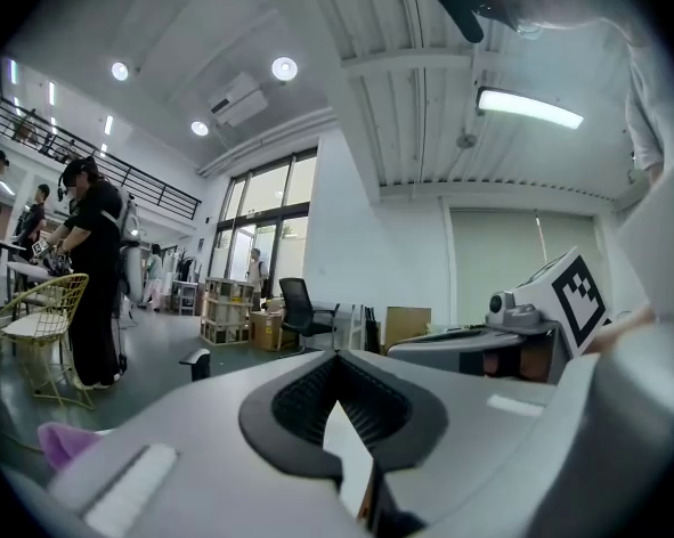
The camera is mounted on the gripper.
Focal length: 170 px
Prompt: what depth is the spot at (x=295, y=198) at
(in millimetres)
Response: About 3659mm.

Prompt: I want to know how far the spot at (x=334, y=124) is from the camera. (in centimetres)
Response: It's roughly 329.1cm from the lens.

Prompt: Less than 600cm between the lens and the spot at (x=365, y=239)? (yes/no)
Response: yes

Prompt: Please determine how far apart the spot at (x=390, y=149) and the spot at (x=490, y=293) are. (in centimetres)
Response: I get 242.4cm.

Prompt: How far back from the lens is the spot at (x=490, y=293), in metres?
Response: 2.001m from the camera.

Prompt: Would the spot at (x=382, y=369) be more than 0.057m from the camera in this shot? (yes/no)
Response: yes

